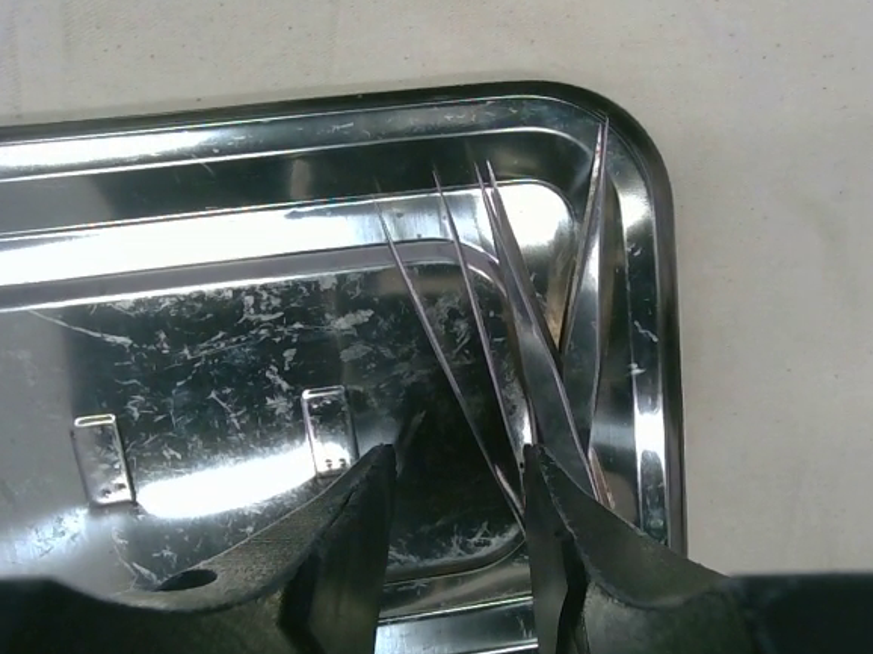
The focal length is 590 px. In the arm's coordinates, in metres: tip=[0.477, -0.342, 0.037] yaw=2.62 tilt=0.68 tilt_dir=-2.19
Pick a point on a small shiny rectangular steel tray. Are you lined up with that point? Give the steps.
Small shiny rectangular steel tray: pixel (213, 342)
Going straight down, the gripper lands at: (458, 436)
Gap right in the picture ≈ -0.062 m
Gap up in the picture ≈ 0.026 m
Picture right, in the arm's axes = (cos(yaw), sin(yaw)) = (cos(2.62), sin(2.62)) = (-0.867, 0.498)
Picture up, in the arm's axes = (-sin(yaw), cos(yaw)) = (-0.498, -0.867)
Move = gap right · picture right + gap up · picture up = -0.062 · (-0.867, 0.498) + 0.026 · (-0.498, -0.867) = (0.041, -0.053) m
Target = tip + move = (0.477, -0.342) + (0.041, -0.053) = (0.518, -0.395) m
Distance to move = √(0.041² + (-0.053)²) = 0.067 m
Lined up (within 0.02 m)? 0.067 ≥ 0.02, so no
